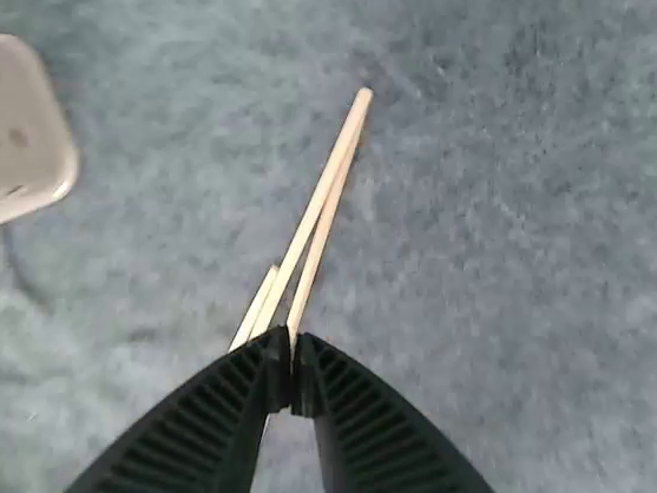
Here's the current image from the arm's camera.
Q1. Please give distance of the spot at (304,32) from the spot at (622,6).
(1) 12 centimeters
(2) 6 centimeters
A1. 1

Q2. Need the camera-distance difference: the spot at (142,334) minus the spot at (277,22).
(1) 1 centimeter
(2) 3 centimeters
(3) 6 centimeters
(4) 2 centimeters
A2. 2

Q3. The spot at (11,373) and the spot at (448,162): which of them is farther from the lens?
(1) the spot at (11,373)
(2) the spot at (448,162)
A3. 1

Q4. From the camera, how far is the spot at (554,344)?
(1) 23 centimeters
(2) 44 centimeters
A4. 1

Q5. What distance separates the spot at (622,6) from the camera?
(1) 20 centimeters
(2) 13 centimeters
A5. 1

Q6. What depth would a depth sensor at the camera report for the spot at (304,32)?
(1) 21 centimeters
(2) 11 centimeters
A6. 1

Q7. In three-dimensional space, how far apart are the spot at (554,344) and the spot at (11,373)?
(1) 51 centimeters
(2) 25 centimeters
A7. 2

